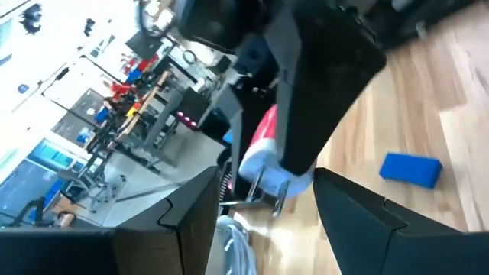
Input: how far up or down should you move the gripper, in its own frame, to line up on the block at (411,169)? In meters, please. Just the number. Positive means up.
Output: -0.084
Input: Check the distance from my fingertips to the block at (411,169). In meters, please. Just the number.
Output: 0.275
